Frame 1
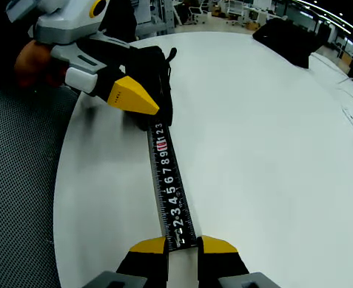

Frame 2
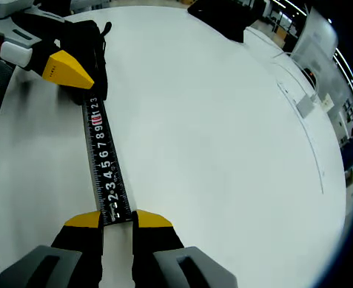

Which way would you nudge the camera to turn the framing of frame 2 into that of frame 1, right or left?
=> Left.
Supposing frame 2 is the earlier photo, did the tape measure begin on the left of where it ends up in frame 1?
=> Yes.
